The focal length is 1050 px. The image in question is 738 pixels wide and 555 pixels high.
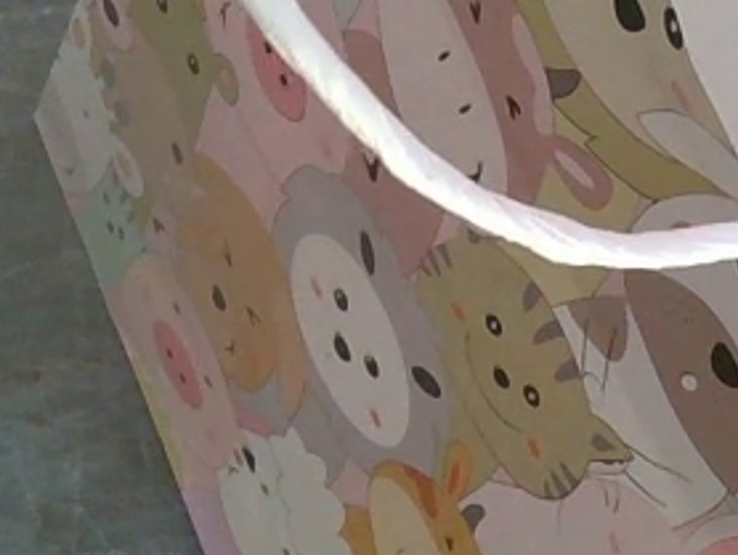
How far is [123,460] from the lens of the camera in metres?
0.348

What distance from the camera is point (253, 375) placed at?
0.279 m

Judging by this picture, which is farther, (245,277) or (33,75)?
(33,75)

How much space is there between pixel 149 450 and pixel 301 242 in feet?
0.465

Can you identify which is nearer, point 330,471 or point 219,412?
point 330,471

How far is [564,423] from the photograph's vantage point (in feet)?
0.579

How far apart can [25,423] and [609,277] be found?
0.770 feet

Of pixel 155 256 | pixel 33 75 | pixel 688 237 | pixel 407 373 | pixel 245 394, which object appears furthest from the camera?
pixel 33 75

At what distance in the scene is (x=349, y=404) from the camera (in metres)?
0.240

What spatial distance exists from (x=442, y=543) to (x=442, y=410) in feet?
0.110

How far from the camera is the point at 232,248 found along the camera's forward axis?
0.269 m

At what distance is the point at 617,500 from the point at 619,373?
0.079 ft

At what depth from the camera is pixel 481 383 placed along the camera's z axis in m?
0.194

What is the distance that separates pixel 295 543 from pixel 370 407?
0.071 metres

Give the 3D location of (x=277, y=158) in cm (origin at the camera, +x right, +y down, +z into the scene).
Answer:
(-1.9, -2.6, 23.5)

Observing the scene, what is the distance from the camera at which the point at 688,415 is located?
0.151 m

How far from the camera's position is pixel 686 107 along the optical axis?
0.133m

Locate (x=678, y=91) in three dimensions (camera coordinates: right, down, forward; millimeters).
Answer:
(41, -25, 133)

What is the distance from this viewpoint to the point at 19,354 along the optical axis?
346 mm

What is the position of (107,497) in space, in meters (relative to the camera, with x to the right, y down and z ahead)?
(-0.079, 0.068, 0.342)

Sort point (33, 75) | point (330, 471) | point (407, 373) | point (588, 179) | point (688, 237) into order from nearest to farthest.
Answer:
point (688, 237) < point (588, 179) < point (407, 373) < point (330, 471) < point (33, 75)

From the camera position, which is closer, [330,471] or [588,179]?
[588,179]

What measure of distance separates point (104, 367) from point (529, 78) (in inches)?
9.20
